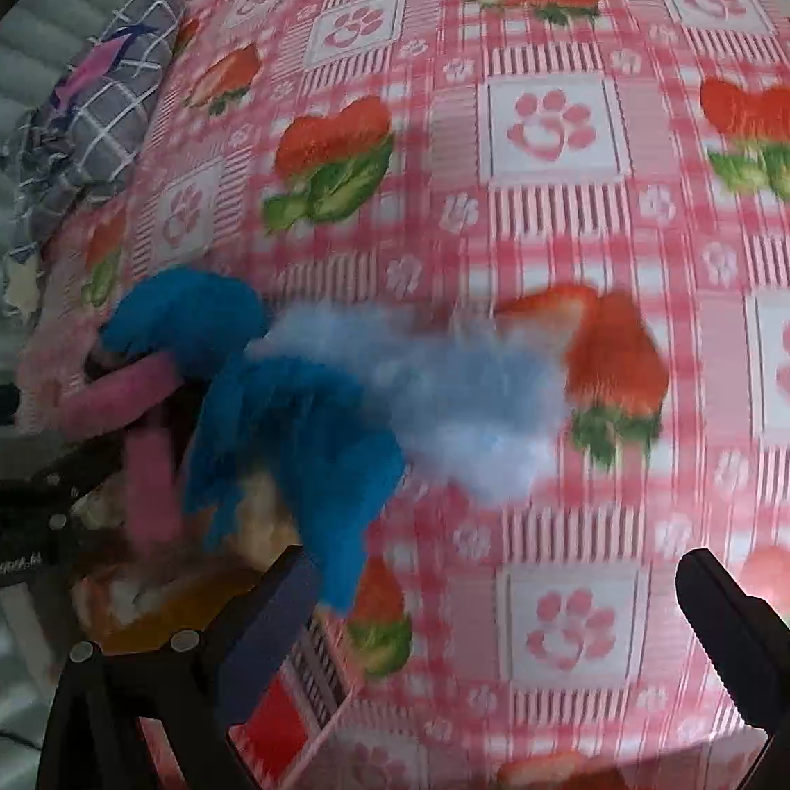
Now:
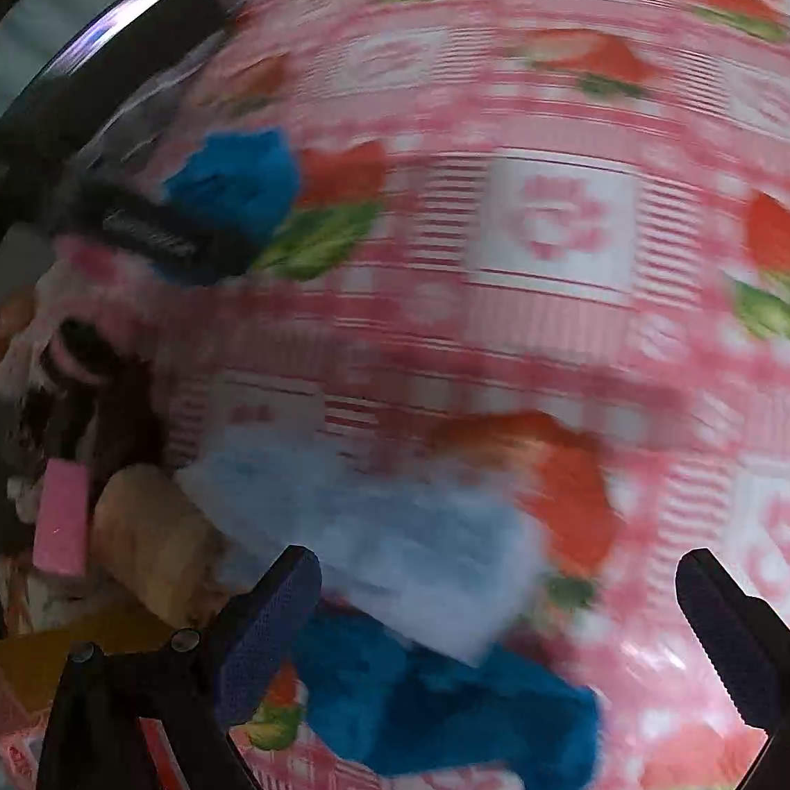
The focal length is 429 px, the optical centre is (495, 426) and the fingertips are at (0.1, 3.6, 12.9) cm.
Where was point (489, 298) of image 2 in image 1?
[508, 199]
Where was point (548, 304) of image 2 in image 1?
[559, 195]
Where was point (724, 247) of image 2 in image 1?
[695, 125]
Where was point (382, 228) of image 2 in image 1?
[398, 162]
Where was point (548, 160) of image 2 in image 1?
[526, 81]
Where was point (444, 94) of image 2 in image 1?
[418, 44]
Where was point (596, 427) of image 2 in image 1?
[624, 286]
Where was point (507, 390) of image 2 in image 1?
[543, 269]
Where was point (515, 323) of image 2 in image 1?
[535, 214]
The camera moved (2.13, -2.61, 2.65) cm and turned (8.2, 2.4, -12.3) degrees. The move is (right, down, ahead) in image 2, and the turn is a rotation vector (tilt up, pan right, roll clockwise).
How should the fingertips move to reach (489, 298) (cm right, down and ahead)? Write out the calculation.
Same point in image 1: (508, 199)
Lens distortion: too large to triangulate
Depth: about 17.8 cm
Right of the camera: about -0.3 cm
Down from the camera: about -5.5 cm
From the fingertips = (right, down, depth) - fingertips = (-0.3, -5.5, 17.8) - (0.1, 3.6, 12.9) = (-0.4, -9.1, 4.9) cm
Between the fingers? no
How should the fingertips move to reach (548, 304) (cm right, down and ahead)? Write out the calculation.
Same point in image 1: (559, 195)
Lens distortion: too large to triangulate
Depth: about 17.4 cm
Right of the camera: about 2.2 cm
Down from the camera: about -5.1 cm
From the fingertips = (right, down, depth) - fingertips = (2.2, -5.1, 17.4) - (0.1, 3.6, 12.9) = (2.1, -8.7, 4.5) cm
Between the fingers? no
